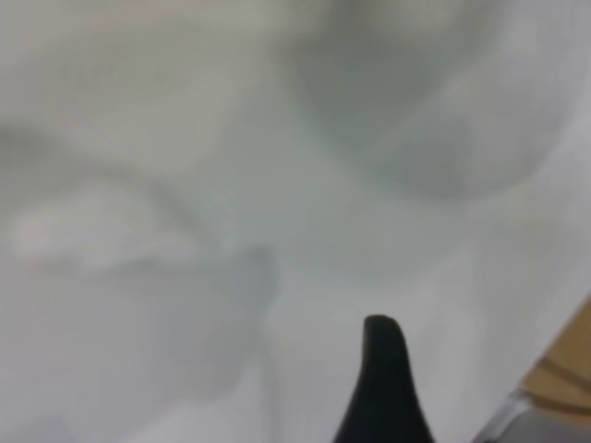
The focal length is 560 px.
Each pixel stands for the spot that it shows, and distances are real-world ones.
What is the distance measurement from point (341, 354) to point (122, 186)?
0.127m

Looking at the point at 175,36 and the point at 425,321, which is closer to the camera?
the point at 175,36

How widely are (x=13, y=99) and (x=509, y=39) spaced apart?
0.254 meters

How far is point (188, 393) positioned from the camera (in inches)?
8.75

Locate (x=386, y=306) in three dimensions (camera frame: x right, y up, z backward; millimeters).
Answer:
(42, -39, -278)

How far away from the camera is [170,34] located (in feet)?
0.679

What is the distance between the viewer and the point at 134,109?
201 millimetres

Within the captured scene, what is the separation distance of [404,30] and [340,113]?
2.20 inches

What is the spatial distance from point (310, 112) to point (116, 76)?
83 millimetres

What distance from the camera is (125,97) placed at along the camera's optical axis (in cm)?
19.9

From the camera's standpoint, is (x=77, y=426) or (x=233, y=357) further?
(x=233, y=357)

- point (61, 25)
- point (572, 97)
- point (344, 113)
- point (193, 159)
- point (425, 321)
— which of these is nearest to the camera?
point (61, 25)

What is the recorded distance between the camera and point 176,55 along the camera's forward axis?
0.209 metres

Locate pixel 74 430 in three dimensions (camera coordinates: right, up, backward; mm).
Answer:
(-79, -71, -199)

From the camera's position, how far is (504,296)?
0.329 meters

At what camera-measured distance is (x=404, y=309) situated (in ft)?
0.933

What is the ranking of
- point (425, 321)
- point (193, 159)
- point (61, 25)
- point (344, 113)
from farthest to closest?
point (425, 321) → point (344, 113) → point (193, 159) → point (61, 25)

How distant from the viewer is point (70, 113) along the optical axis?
19.0 centimetres

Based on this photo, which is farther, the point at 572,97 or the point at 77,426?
the point at 572,97

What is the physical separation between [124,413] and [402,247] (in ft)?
0.483

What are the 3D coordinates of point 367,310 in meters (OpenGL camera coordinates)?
(0.031, -0.040, -0.271)

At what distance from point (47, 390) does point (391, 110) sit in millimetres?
187

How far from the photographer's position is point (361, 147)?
26.2 centimetres
